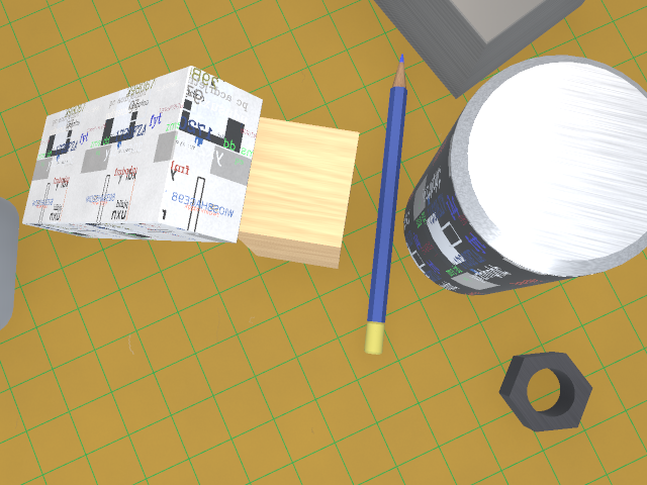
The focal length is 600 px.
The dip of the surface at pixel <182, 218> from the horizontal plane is 46°.
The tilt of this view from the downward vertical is 8°.
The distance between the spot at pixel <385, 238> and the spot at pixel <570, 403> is 10.9 cm.
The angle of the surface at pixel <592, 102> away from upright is 90°.
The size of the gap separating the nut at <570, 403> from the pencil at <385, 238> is 5.7 cm.
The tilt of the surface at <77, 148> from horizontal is 44°.
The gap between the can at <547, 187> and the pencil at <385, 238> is 0.4 cm.
